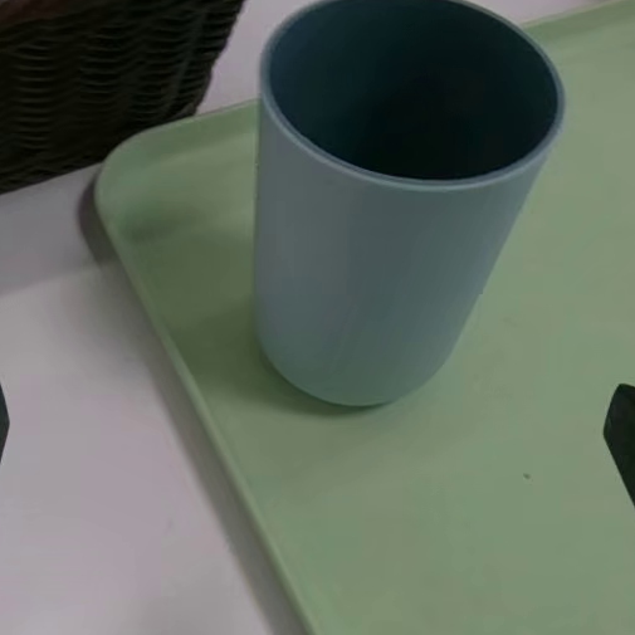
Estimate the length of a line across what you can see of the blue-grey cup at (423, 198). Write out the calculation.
Physical size ~ 6.4 cm
Edge pixels: (258, 194), (523, 202)
Size in the image = sqrt((523 - 258)**2 + (202 - 194)**2) = 265 px
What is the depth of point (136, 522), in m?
0.25
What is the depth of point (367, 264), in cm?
19.9
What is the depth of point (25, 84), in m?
0.26
